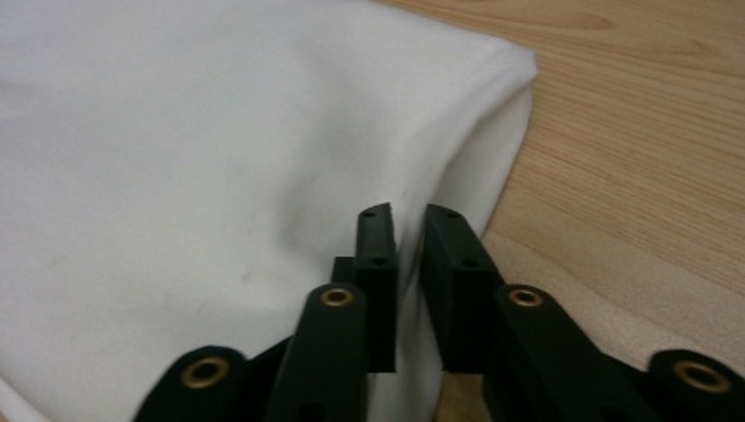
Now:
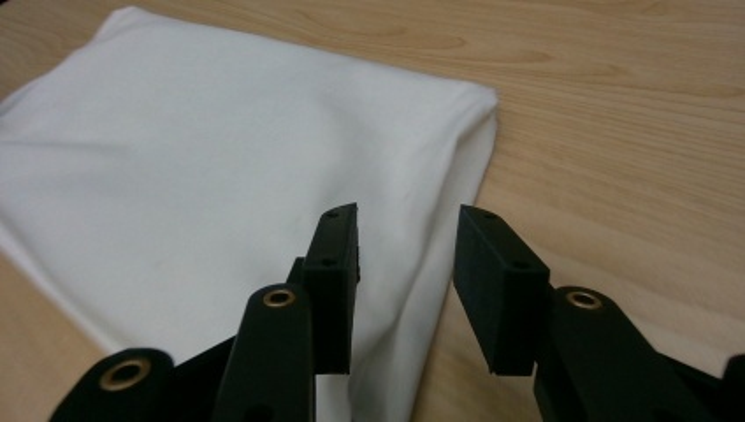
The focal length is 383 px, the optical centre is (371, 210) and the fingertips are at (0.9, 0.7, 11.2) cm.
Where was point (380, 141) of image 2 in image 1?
[373, 111]
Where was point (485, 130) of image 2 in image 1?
[516, 111]
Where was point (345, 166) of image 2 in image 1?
[324, 143]
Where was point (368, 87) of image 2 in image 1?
[363, 32]
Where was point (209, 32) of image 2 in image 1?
out of view
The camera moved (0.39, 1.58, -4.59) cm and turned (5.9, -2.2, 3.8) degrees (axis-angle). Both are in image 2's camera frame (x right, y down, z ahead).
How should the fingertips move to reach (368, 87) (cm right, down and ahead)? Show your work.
Same point in image 1: (363, 32)
Lens distortion: small
Without the rotation = (363, 32) rotated by (-5.9, 2.2, -3.8) degrees = (368, 78)
Disparity in y = 78 − 87 = -9 px, too small to triangulate
Estimated depth ≈ 20.1 cm
Right of the camera = (x − centre x) × depth ÷ focal length = (368 − 371) × 20.1 ÷ 383 = -0.2 cm
Down from the camera = (y − centre y) × depth ÷ focal length = (87 − 210) × 20.1 ÷ 383 = -6.5 cm
From the fingertips = (right, down, depth) − fingertips = (-0.2, -6.5, 20.1) − (0.9, 0.7, 11.2) = (-1.1, -7.2, 8.9) cm
Between the fingers? no
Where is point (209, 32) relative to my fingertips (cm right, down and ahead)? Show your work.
Same point in image 1: out of view, so can't triangulate
Estimated depth ≈ 26.1 cm
Right of the camera = (x − centre x) × depth ÷ focal length = (209 − 371) × 26.1 ÷ 383 = -11.0 cm
Down from the camera = (y − centre y) × depth ÷ focal length = (32 − 210) × 26.1 ÷ 383 = -12.1 cm
From the fingertips = (right, down, depth) − fingertips = (-11.0, -12.1, 26.1) − (0.9, 0.7, 11.2) = (-11.9, -12.8, 14.9) cm
Between the fingers? no
